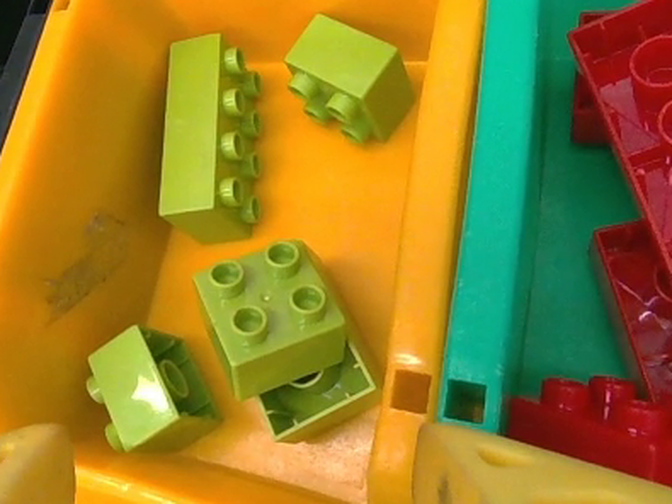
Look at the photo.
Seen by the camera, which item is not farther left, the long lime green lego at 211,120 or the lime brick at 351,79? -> the lime brick
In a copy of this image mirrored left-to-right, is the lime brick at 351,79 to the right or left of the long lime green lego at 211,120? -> left
